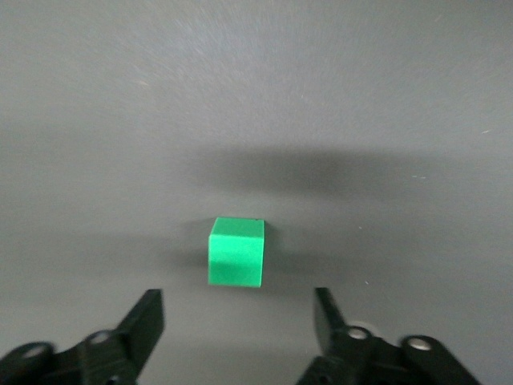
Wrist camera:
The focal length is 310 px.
Centering the tool tip on the bright green cube calls for a sideways translation of 0.004m to the left.
The fingertips would draw level with the bright green cube after a forward move of 0.028m.
The gripper's vertical error to the bright green cube, expressed in its own frame, is 0.033m up.
